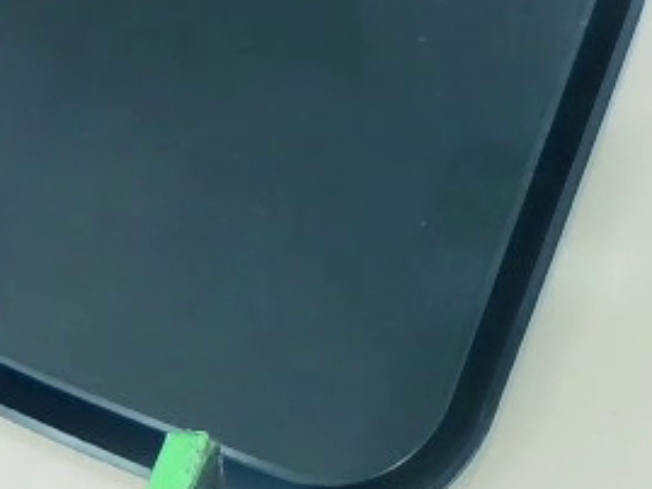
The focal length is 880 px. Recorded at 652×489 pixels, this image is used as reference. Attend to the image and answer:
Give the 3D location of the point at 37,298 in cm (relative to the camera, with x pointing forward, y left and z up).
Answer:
(31.3, 10.7, -2.0)

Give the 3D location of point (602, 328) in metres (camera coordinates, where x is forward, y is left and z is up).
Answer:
(0.306, -0.099, -0.031)

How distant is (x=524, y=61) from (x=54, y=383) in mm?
207

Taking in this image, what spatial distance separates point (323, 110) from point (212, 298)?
3.02 inches

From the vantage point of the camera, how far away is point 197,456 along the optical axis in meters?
0.129

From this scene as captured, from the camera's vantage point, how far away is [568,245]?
30.6cm

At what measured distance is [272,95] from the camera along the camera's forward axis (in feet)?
1.002

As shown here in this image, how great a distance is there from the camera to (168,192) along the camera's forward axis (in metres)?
0.309

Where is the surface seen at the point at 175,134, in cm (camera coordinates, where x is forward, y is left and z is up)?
(30.8, 5.4, 3.9)

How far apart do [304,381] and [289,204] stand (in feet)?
0.204

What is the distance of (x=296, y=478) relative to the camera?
0.309m

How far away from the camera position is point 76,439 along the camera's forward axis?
30.3 centimetres

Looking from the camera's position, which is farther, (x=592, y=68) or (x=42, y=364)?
(x=42, y=364)

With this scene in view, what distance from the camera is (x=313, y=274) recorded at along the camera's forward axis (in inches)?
12.06

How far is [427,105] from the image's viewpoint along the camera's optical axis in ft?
0.991

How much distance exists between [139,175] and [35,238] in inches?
1.82

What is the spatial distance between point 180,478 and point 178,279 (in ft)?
0.615

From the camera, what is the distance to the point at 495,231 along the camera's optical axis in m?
0.302

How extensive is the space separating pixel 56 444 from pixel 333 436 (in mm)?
106
